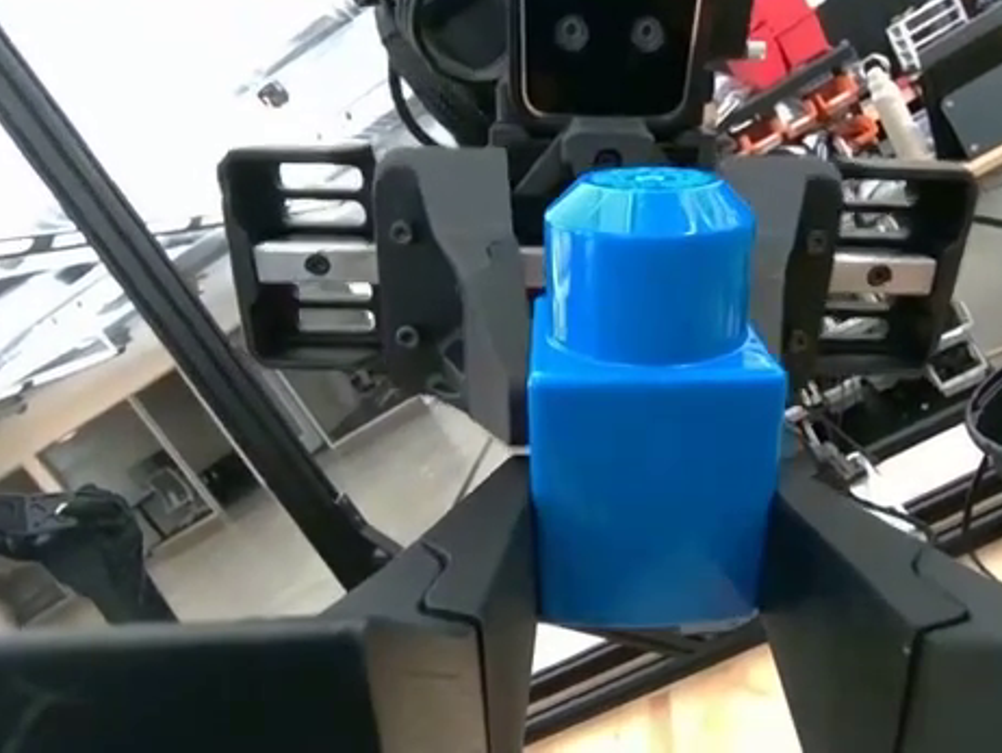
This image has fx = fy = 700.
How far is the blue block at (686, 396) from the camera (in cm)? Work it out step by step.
Actual size ~ 3.0 cm
Opposite edges: (530, 401), (786, 394)
Size in pixels = sqrt((786 - 530)**2 + (401 - 394)**2) = 256 px
Distance from the camera = focal length * actual size / size in pixels = 700 * 3.0 / 256 = 8.2 cm
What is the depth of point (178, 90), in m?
3.681
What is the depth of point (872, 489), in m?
0.679
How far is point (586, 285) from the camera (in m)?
0.082
